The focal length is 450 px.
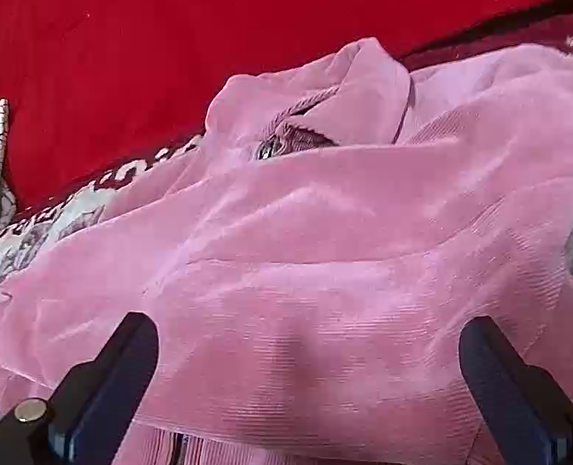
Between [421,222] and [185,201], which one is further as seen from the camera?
[185,201]

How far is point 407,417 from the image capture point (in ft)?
0.46

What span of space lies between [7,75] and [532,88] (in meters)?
0.97

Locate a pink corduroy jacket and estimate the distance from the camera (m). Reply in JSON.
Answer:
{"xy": [332, 263], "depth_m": 0.205}

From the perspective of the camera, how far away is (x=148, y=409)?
0.586 ft

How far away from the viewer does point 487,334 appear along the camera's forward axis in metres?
0.10

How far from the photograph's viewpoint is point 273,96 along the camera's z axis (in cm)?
34.3

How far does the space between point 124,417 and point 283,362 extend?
0.09m

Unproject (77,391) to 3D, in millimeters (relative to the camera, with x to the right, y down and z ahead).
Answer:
(-44, 34, 83)

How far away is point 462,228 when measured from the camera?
0.587ft

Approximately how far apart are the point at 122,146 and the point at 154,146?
0.334 ft

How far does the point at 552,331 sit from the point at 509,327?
0.02 meters

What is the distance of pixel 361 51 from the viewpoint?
30.9 centimetres

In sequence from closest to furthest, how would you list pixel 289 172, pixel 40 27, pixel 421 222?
1. pixel 421 222
2. pixel 289 172
3. pixel 40 27

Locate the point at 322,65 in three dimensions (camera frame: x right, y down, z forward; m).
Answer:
(0.029, -0.134, 0.344)

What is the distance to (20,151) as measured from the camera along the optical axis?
0.78 metres

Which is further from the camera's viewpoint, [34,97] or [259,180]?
[34,97]

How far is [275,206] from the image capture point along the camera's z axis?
0.24 metres
